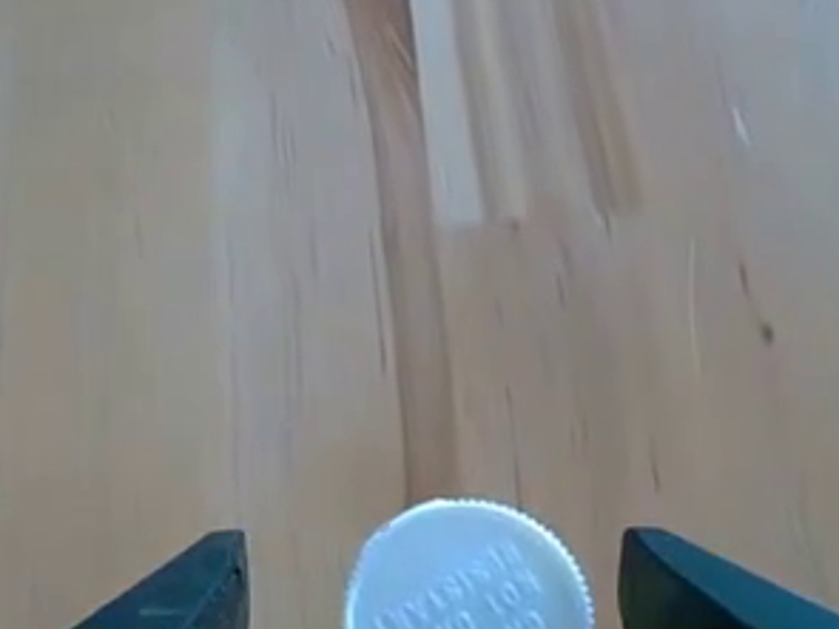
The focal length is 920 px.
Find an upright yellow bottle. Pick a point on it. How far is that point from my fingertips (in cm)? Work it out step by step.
Where the fingertips would meet: pixel (452, 563), depth ≈ 10.9 cm
Upright yellow bottle: pixel (473, 627), depth ≈ 9.5 cm
Forward = object depth - fingertip depth = 9.5 - 10.9 = -1.4 cm
Right of the fingertips ≈ 0.1 cm
Down from the fingertips ≈ 0.4 cm
Distance = √(forward² + right² + down²) = √((-1.4)² + 0.1² + 0.4²) = 1.5 cm
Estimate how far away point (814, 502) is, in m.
0.156
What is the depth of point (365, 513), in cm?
16.3
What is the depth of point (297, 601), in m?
0.160
